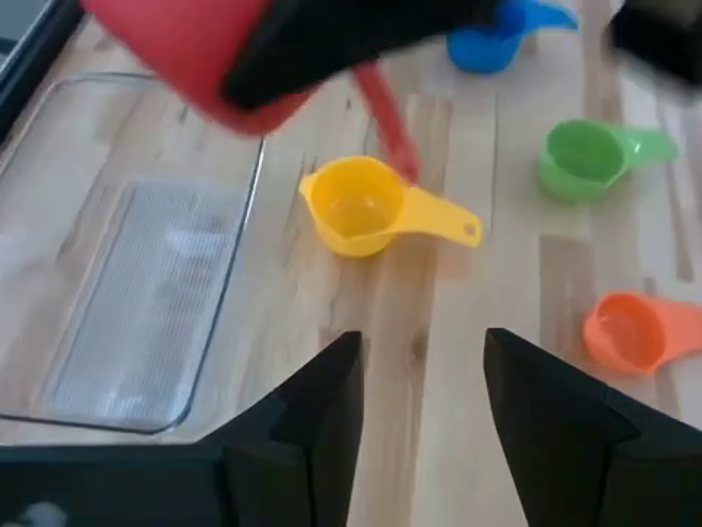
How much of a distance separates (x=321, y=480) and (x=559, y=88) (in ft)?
1.734

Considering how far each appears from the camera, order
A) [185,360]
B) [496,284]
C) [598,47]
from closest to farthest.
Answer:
[185,360] < [496,284] < [598,47]

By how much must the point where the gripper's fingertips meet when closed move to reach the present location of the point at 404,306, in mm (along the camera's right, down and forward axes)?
(26, 14, 266)

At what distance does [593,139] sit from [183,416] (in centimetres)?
41.1

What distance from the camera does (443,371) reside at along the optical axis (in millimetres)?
350

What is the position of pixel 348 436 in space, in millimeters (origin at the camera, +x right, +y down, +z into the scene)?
(0, 30, 82)

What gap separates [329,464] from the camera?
0.224 feet

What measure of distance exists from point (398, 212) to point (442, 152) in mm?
112

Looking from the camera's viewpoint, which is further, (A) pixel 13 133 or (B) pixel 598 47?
(B) pixel 598 47

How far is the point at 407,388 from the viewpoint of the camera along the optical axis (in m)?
0.344

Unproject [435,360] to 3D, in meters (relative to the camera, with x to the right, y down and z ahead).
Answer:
(0.064, 0.073, 0.354)

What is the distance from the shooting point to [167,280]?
0.383m

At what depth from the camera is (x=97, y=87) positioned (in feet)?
1.573

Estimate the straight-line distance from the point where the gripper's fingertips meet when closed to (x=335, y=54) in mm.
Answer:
91

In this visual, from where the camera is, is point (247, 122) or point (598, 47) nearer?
point (247, 122)

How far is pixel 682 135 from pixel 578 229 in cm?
17.8

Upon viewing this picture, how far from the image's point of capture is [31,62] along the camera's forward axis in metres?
0.475

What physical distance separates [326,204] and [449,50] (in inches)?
9.56

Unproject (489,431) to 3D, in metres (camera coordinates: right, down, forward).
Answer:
(0.099, 0.120, 0.331)

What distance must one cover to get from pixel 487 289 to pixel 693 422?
0.590ft

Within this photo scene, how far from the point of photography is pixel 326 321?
1.207 ft

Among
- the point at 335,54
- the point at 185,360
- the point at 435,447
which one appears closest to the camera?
the point at 335,54

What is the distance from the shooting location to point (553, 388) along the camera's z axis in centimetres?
7.3

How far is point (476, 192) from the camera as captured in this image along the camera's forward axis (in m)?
0.426

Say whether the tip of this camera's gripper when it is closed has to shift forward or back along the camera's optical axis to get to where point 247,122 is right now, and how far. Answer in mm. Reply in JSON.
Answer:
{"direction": "forward", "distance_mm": 45}

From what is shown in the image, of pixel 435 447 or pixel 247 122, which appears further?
pixel 435 447

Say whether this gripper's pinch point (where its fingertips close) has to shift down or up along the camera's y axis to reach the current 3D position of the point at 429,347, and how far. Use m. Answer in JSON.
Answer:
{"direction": "down", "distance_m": 0.044}
